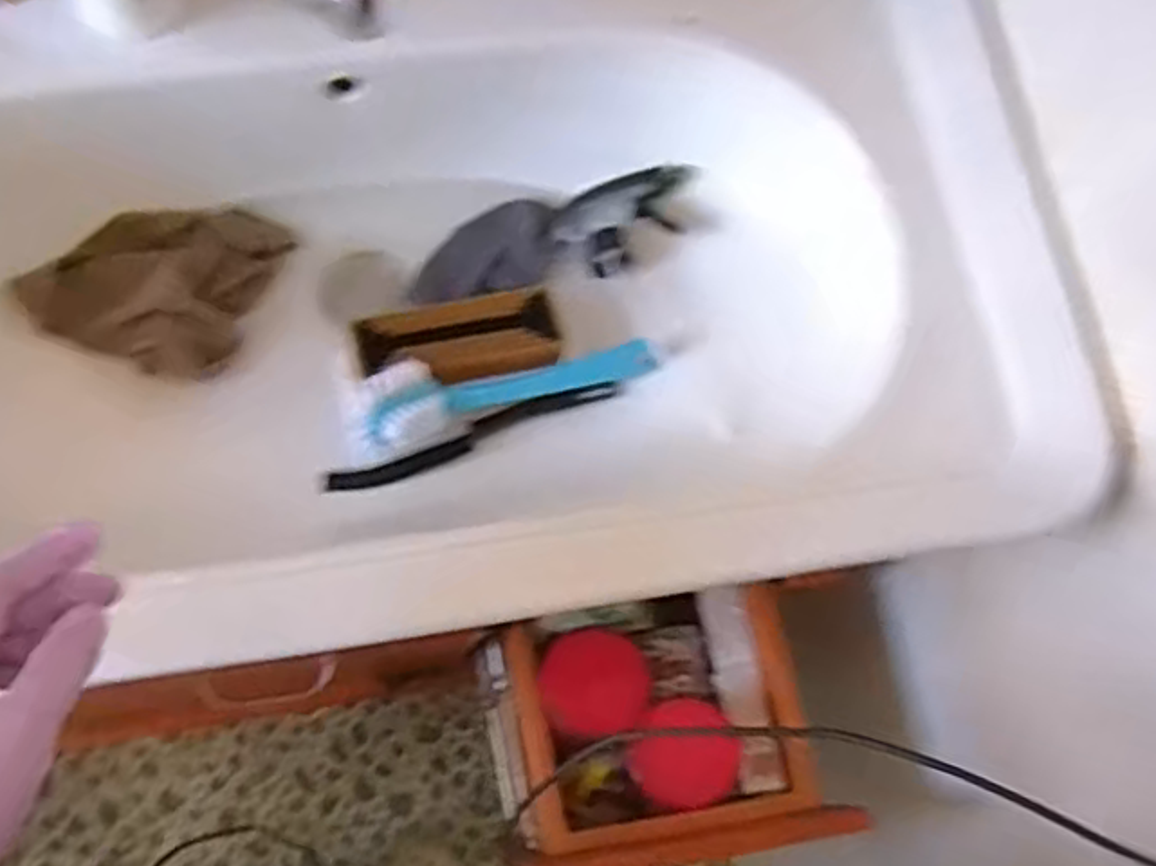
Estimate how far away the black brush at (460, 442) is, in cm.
66.5
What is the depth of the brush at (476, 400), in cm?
65.8
